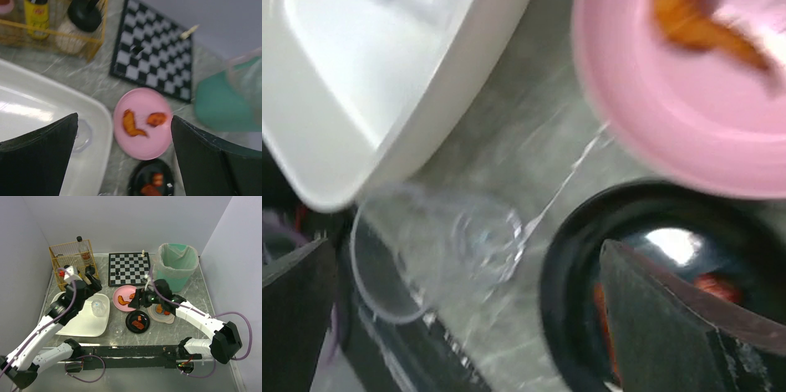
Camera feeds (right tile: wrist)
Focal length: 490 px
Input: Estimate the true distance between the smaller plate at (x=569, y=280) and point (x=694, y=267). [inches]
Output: About 2.9 inches.
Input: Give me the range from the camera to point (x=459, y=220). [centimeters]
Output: About 37.7 centimeters.
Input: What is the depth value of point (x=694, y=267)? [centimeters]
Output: About 27.0 centimeters.
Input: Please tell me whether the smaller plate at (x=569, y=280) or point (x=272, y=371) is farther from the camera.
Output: The smaller plate at (x=569, y=280).
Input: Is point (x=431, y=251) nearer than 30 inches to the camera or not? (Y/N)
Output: Y.
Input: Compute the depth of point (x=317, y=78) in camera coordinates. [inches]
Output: About 18.9 inches.
